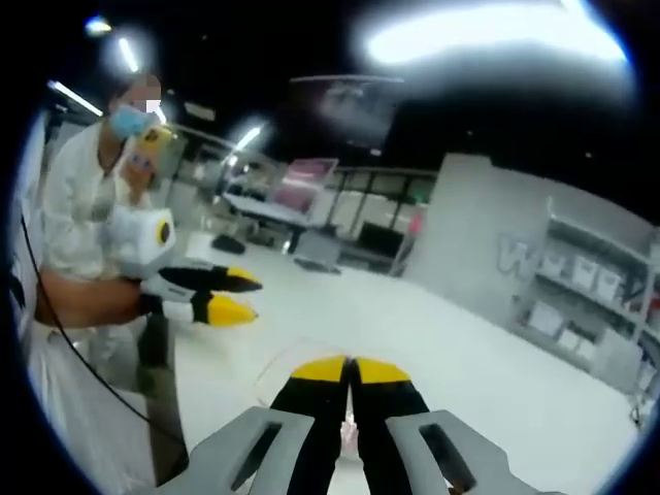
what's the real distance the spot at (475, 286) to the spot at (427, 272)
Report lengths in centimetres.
72 centimetres

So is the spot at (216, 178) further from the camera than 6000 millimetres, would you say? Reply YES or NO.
NO

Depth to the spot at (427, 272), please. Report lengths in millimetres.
2882 millimetres

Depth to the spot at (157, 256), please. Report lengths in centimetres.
18 centimetres

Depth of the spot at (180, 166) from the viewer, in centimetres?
289 centimetres

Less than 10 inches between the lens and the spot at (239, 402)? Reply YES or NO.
YES

